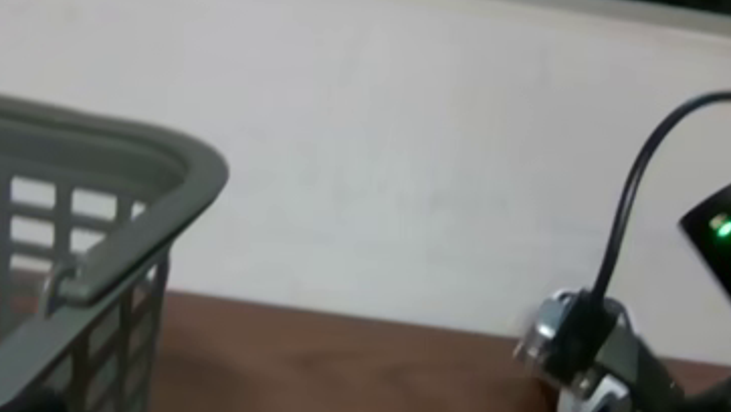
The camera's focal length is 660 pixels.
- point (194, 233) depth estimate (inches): 28.2
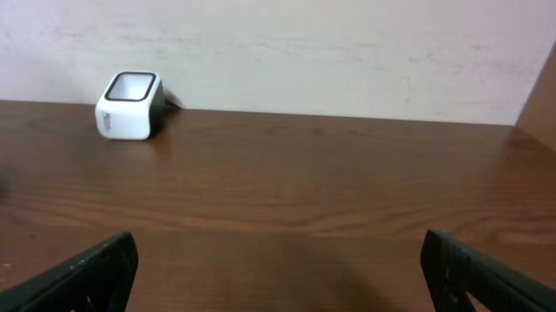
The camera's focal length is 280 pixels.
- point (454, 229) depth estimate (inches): 13.4
